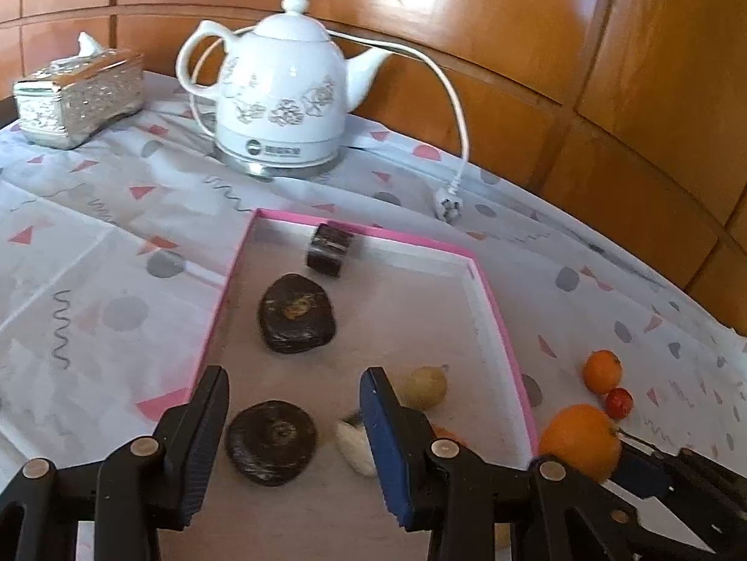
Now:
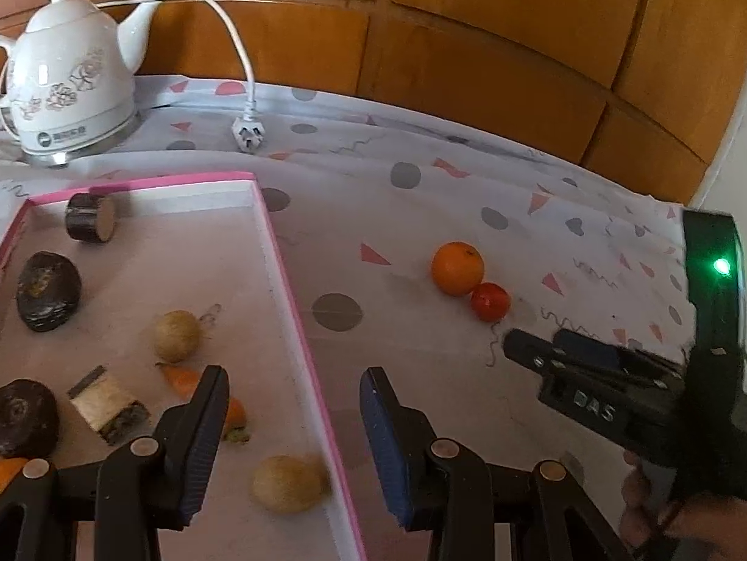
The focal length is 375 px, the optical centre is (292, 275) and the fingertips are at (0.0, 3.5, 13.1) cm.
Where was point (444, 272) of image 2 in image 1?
[594, 373]
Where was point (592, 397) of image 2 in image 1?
[690, 497]
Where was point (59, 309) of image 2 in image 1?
[318, 338]
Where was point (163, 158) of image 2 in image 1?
[374, 206]
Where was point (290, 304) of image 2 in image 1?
[518, 380]
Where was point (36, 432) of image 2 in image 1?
[302, 458]
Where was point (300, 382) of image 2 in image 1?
[512, 444]
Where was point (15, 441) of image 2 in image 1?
[280, 464]
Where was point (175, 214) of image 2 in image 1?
[396, 269]
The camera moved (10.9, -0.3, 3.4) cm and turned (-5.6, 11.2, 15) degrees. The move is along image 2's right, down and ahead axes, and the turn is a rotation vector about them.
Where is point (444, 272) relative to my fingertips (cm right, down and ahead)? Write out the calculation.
Match in image 1: (594, 373)
Lens distortion: too large to triangulate
Depth by eye ≈ 24.3 cm
Right of the camera ≈ 10.5 cm
Down from the camera ≈ -0.2 cm
From the fingertips = (right, down, depth) - fingertips = (10.5, -0.2, 24.3) - (0.0, 3.5, 13.1) = (10.5, -3.7, 11.2) cm
Between the fingers? no
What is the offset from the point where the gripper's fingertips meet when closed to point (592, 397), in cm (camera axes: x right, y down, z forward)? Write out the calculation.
Match in image 1: (690, 497)
Lens distortion: too large to triangulate
Depth by eye ≈ 11.2 cm
Right of the camera ≈ 12.5 cm
Down from the camera ≈ 5.1 cm
From the fingertips = (right, down, depth) - fingertips = (12.5, 5.1, 11.2) - (0.0, 3.5, 13.1) = (12.5, 1.6, -1.9) cm
Between the fingers? no
